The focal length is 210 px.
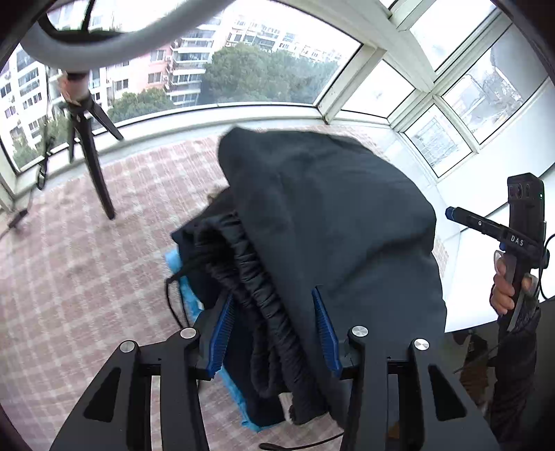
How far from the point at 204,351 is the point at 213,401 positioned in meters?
0.25

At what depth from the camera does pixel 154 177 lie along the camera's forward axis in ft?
1.06

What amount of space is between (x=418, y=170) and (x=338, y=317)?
115.0 centimetres

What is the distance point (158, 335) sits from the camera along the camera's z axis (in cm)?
23.4

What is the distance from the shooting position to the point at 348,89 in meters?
0.54

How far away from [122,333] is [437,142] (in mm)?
1486

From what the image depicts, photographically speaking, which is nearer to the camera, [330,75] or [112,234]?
[112,234]

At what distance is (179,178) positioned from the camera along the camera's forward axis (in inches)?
13.55

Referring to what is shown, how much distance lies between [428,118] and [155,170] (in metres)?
1.33

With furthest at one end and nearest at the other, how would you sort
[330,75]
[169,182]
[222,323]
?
[330,75] > [169,182] > [222,323]

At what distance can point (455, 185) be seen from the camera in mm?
857

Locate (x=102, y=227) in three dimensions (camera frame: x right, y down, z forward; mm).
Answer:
(-269, -12, 254)

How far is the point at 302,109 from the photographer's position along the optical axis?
1.973 feet

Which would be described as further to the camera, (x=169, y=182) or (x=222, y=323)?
(x=169, y=182)

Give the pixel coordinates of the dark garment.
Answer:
[330,226]

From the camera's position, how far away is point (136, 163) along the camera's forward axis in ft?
1.04

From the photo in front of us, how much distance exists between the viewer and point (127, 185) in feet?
0.97

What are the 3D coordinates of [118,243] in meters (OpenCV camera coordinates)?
(-0.235, 0.013, 0.258)
